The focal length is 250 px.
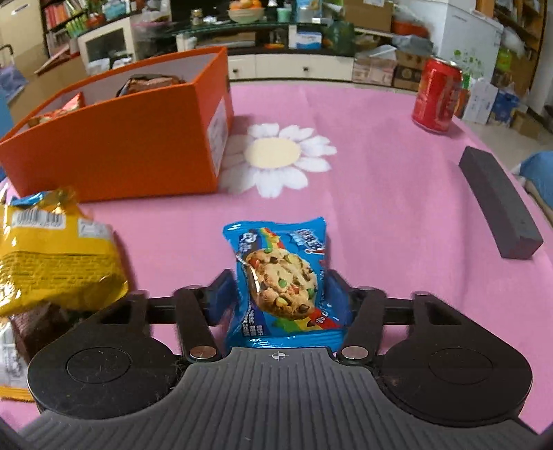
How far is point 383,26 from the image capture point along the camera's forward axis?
1.17m

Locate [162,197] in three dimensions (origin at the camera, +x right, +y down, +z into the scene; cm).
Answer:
(-11.2, -1.8, 22.5)

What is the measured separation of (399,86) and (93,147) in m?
1.64

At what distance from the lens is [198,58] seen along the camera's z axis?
27.0 cm

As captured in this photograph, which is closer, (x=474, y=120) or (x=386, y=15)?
(x=386, y=15)

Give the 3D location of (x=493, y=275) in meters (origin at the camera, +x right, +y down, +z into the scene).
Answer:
(0.183, 0.050, 0.164)

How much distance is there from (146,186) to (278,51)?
4.484ft

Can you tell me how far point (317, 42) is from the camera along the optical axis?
3.960 ft

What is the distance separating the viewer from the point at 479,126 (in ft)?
4.39

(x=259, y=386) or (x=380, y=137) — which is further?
(x=380, y=137)

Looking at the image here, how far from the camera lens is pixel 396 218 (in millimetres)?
208

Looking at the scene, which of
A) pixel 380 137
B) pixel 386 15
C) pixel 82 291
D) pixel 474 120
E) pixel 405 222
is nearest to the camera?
pixel 82 291

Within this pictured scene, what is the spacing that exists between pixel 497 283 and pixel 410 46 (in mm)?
1546

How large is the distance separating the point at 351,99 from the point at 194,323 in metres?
0.42

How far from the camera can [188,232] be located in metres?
0.20

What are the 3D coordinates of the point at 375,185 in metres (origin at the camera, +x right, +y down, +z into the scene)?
(0.091, -0.031, 0.238)

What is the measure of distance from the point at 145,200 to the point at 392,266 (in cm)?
22.2

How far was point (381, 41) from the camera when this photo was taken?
1231mm

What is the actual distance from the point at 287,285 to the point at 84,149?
0.674ft

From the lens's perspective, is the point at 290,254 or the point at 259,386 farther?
the point at 290,254

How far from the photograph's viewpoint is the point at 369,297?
87 millimetres

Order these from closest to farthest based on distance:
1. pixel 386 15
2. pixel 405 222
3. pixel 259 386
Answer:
1. pixel 259 386
2. pixel 405 222
3. pixel 386 15

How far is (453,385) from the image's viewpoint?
3.8cm
